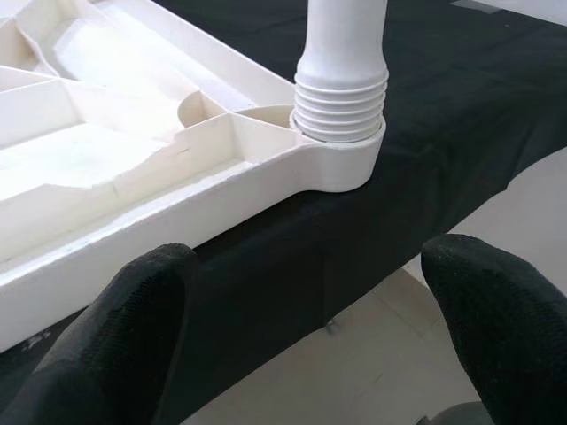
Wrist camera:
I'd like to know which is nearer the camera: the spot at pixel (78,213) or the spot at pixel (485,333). the spot at pixel (485,333)
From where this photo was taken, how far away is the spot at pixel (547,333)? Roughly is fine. About 6 cm from the camera.
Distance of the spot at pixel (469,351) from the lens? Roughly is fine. Estimated at 8 cm.
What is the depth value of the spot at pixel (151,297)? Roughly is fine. About 7 cm.
